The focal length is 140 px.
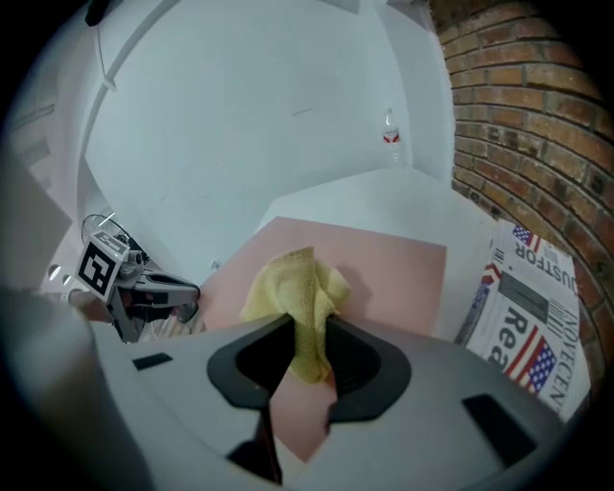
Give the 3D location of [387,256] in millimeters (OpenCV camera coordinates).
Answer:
(85, 14, 150)

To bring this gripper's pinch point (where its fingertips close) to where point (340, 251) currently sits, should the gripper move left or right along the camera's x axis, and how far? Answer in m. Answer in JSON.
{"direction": "right", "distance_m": 0.044}

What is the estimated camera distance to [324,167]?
2.002 feet

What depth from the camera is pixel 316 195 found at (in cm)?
51.0

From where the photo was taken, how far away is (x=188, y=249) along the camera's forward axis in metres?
1.04

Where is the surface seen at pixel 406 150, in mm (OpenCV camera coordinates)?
(358, -352, 428)

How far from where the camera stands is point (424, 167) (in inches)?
17.86

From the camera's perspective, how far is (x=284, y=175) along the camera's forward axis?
0.65m

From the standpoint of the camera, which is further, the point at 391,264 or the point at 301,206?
the point at 301,206

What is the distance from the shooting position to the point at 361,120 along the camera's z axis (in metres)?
0.47

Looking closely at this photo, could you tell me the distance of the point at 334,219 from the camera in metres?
0.35

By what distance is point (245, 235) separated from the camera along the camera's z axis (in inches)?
35.42

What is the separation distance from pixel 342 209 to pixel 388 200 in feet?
0.39

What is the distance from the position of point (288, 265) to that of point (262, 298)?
3.6cm

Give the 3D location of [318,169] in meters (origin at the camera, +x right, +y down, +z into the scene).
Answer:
(0.040, -0.343, 0.618)

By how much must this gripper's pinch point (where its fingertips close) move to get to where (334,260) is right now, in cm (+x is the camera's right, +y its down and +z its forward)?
(3.6, -3.4, 6.3)

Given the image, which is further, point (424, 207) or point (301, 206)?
point (301, 206)

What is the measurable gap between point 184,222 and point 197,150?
54.9 centimetres

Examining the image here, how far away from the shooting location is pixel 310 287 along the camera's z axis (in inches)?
3.98

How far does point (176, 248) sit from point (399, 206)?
162.4 centimetres

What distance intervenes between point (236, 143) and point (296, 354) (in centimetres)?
79.6

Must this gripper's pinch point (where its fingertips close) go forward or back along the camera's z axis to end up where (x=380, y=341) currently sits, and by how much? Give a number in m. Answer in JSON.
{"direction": "back", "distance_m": 0.047}

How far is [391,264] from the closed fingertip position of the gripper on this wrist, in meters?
0.11

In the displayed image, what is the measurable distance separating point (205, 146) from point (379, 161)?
2.760 feet

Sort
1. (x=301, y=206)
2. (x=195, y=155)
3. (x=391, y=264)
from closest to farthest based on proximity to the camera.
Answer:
1. (x=391, y=264)
2. (x=301, y=206)
3. (x=195, y=155)

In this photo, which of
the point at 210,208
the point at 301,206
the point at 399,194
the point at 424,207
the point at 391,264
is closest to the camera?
the point at 391,264

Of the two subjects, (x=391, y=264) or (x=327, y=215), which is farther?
(x=327, y=215)
